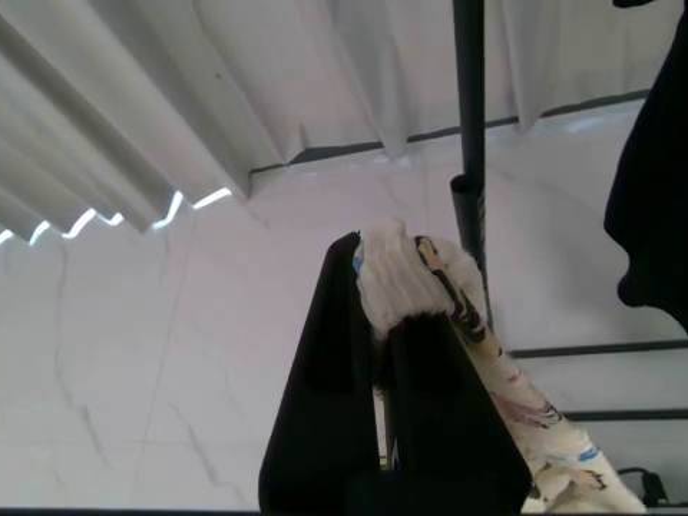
Depth of the point at (574, 278) from the viewer, in cm? Say it as you would aloud.
one hundred fourteen centimetres
So which is further, the point at (558, 115) or the point at (178, 476)?
the point at (558, 115)
From the camera, how far is the point at (488, 30), in cm? Say it as you would aloud.
one hundred eighteen centimetres
Compute the depth of the point at (115, 149) in camera coordinates. Use cm. Say it as you would aloud.
one hundred forty-one centimetres
Estimate the camera's range to the point at (397, 207). Use cm. Say it as you would aloud.
one hundred thirty-eight centimetres
Compute the norm of the vector from the point at (397, 207) to the point at (574, 278). Use cm. Say it as you would aloud.
fifty-one centimetres
At what distance from the camera does the point at (121, 321) appear, in cm? Say it as you would aloud.
one hundred forty-six centimetres
